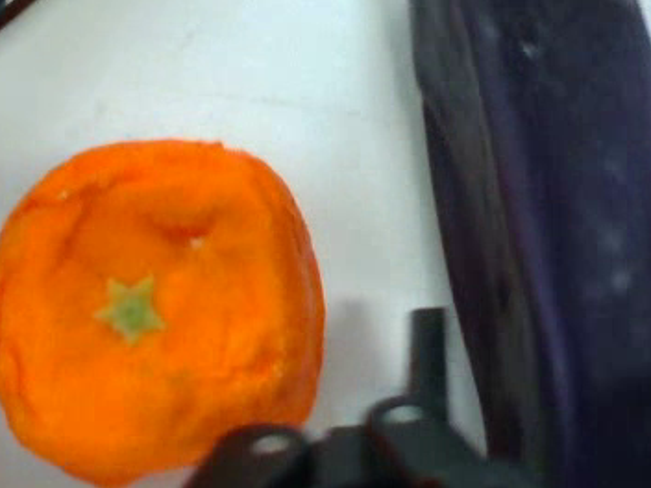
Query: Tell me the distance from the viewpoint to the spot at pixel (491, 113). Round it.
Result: About 18 cm
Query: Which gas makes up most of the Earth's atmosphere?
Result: Nitrogen
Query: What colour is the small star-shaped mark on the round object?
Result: Pale green
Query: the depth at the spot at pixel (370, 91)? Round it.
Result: About 23 cm
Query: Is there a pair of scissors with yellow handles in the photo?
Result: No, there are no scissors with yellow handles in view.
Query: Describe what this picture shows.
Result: A wrinkled round orange fruit and a long dark purple object lie on a white surface, with part of a black gripper at the bottom edge.
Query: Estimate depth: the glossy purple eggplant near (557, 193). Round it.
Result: About 17 cm
